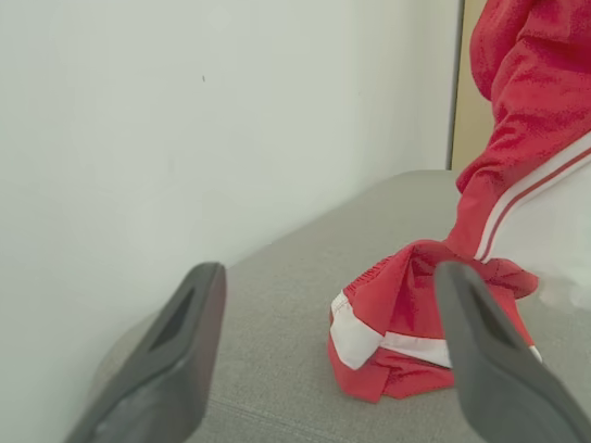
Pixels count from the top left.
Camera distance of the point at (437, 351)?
429 mm, roughly.
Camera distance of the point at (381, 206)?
944 mm, roughly.
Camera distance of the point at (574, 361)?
461 mm, roughly.
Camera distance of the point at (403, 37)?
1163 mm, roughly.
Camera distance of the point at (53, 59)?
503 mm, roughly.
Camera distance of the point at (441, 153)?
1564 mm, roughly.
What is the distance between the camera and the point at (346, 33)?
About 945 mm from the camera.
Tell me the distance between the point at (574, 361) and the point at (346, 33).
I get 690 mm.
